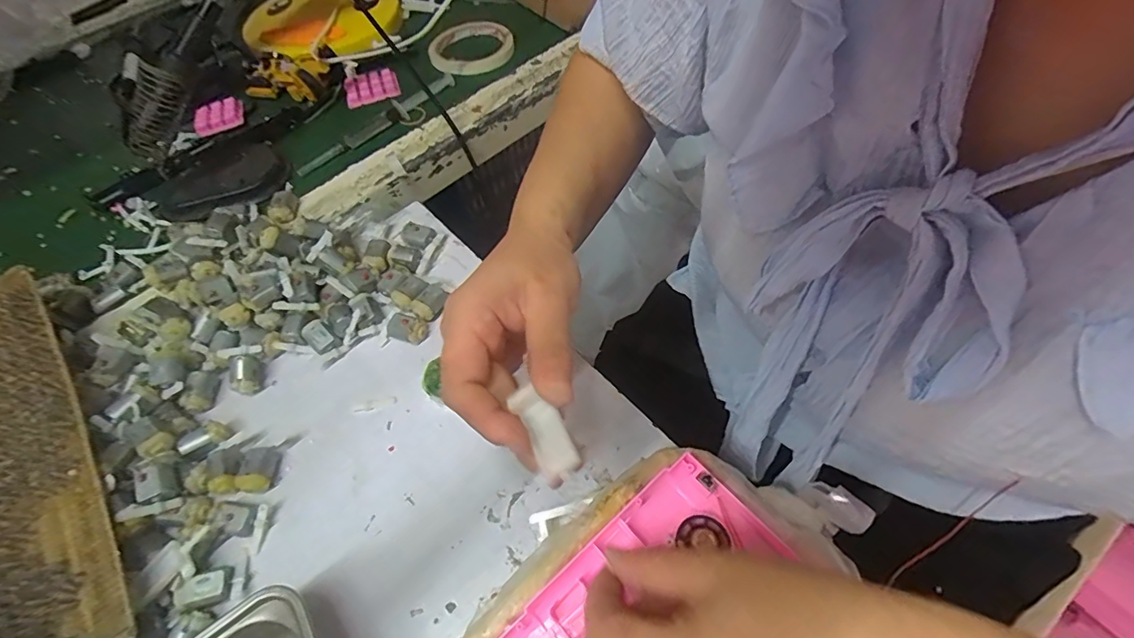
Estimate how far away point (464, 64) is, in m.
0.577
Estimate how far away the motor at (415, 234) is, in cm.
42.5
